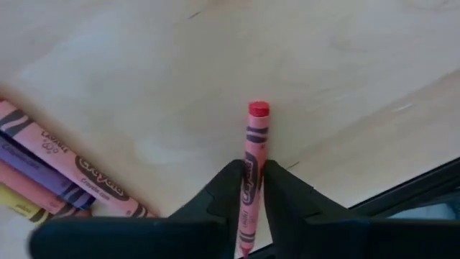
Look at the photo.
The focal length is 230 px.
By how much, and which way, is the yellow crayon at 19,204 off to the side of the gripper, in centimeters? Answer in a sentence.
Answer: To be in line with the yellow crayon at 19,204, the fingertips should slide 9.3 centimeters to the left.
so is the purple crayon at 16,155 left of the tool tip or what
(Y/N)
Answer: Y.
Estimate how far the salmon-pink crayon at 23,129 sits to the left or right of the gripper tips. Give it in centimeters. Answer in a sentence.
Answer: Laterally, the salmon-pink crayon at 23,129 lies away from the gripper tips by 8.2 centimeters to the left.
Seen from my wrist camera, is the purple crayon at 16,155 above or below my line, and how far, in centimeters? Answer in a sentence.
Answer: The up/down move of the end effector in its own frame that lines it up with the purple crayon at 16,155 is 1.9 centimeters up.
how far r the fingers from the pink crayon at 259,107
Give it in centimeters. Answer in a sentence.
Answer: Measured at the fingertips, my distance to the pink crayon at 259,107 is 4.0 centimeters.
